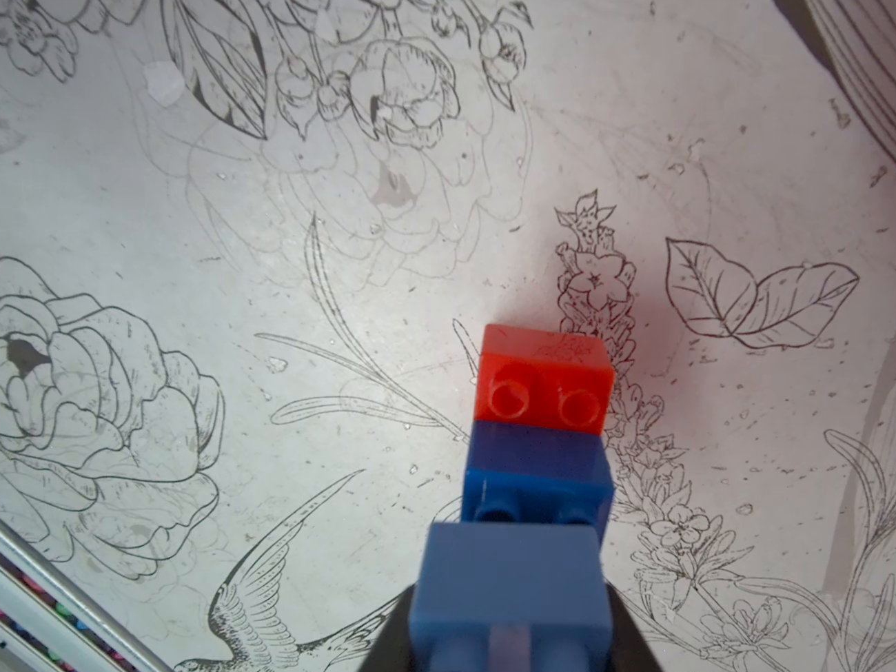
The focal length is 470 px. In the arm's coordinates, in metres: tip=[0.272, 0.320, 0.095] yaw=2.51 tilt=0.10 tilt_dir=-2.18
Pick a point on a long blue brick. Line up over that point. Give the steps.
Long blue brick: at (539, 478)
Where the gripper would land: (511, 614)
Error right in the picture ≈ 0.006 m
Error up in the picture ≈ 0.024 m
Picture right, in the arm's axes = (cos(yaw), sin(yaw)) = (cos(2.51), sin(2.51)) = (-0.807, 0.590)
Picture up, in the arm's axes = (-sin(yaw), cos(yaw)) = (-0.590, -0.807)
Move = error right × picture right + error up × picture up = 0.006 × (-0.807, 0.590) + 0.024 × (-0.590, -0.807) = (-0.019, -0.016) m
New position = tip + move = (0.272, 0.320) + (-0.019, -0.016) = (0.253, 0.304) m
Distance to move = √((-0.019)² + (-0.016)²) = 0.025 m
Lined up to begin with (within 0.02 m)? 0.025 ≥ 0.02, so no
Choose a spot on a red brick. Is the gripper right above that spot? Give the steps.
Red brick: at (545, 378)
Where the gripper would land: (511, 614)
Error right in the picture ≈ 0.007 m
Error up in the picture ≈ 0.038 m
Picture right, in the arm's axes = (cos(yaw), sin(yaw)) = (cos(2.51), sin(2.51)) = (-0.807, 0.590)
Picture up, in the arm's axes = (-sin(yaw), cos(yaw)) = (-0.590, -0.807)
Move = error right × picture right + error up × picture up = 0.007 × (-0.807, 0.590) + 0.038 × (-0.590, -0.807) = (-0.028, -0.027) m
New position = tip + move = (0.272, 0.320) + (-0.028, -0.027) = (0.244, 0.293) m
Distance to move = √((-0.028)² + (-0.027)²) = 0.039 m
Lined up (within 0.02 m)? 0.039 ≥ 0.02, so no
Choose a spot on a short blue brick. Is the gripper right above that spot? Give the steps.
Short blue brick: at (508, 588)
Where the gripper would land: (511, 614)
Error right in the picture ≈ 0.000 m
Error up in the picture ≈ 0.020 m
Picture right, in the arm's axes = (cos(yaw), sin(yaw)) = (cos(2.51), sin(2.51)) = (-0.807, 0.590)
Picture up, in the arm's axes = (-sin(yaw), cos(yaw)) = (-0.590, -0.807)
Move = error right × picture right + error up × picture up = 0.000 × (-0.807, 0.590) + 0.020 × (-0.590, -0.807) = (-0.012, -0.016) m
New position = tip + move = (0.272, 0.320) + (-0.012, -0.016) = (0.260, 0.304) m
Distance to move = √((-0.012)² + (-0.016)²) = 0.02000 m
Lined up (within 0.02 m)? 0.02000 ≥ 0.02, so no
